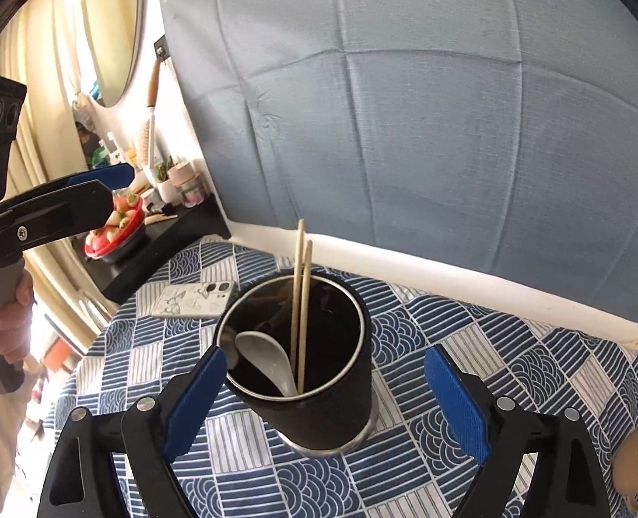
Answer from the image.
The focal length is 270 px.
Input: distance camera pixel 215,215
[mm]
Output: 620 mm.
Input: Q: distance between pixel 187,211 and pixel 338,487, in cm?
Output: 59.0 cm.
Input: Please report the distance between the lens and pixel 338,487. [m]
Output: 0.194 m.
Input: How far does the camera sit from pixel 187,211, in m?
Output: 0.560 m.
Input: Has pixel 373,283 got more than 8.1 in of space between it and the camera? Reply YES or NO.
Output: YES.
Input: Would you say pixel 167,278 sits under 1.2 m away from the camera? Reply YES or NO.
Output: YES.
